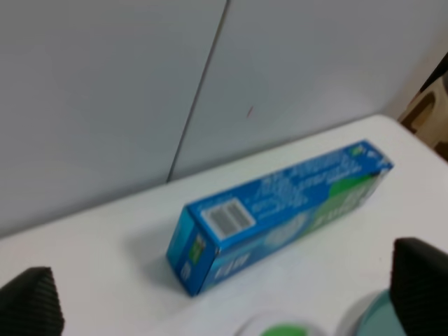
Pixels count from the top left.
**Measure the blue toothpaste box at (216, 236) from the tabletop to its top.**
In this pose, the height of the blue toothpaste box at (216, 236) is 5.7 centimeters.

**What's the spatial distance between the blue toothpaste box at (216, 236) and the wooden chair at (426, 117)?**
As the crow flies, the blue toothpaste box at (216, 236) to the wooden chair at (426, 117) is 118.2 centimeters.

